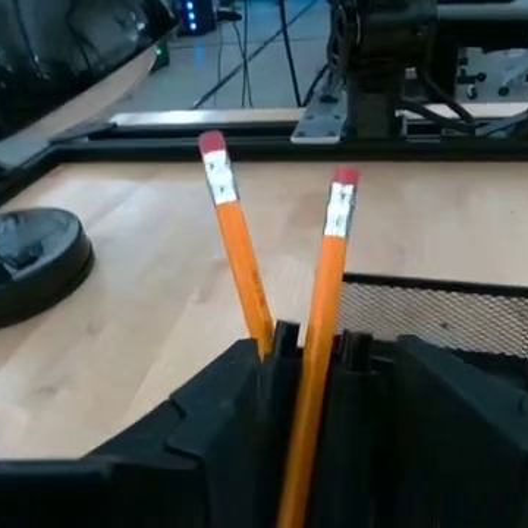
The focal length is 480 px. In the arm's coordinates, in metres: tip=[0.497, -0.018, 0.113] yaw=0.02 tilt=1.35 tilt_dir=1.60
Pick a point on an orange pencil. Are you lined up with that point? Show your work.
Orange pencil: pixel (326, 299)
Where the gripper would land if lowered straight down: (323, 352)
Offset right in the picture ≈ 0.001 m
Offset up in the picture ≈ 0.004 m
Picture right, in the arm's axes = (cos(yaw), sin(yaw)) = (cos(0.02), sin(0.02)) = (1.000, 0.020)
Picture up, in the arm's axes = (-sin(yaw), cos(yaw)) = (-0.020, 1.000)
Move = offset right × picture right + offset up × picture up = 0.001 × (1.000, 0.020) + 0.004 × (-0.020, 1.000) = (0.001, 0.004) m
Goal = tip + move = (0.497, -0.018) + (0.001, 0.004) = (0.498, -0.014) m
Distance to move = √(0.001² + 0.004²) = 0.004 m
Lined up (within 0.02 m)? 0.004 < 0.02, so yes
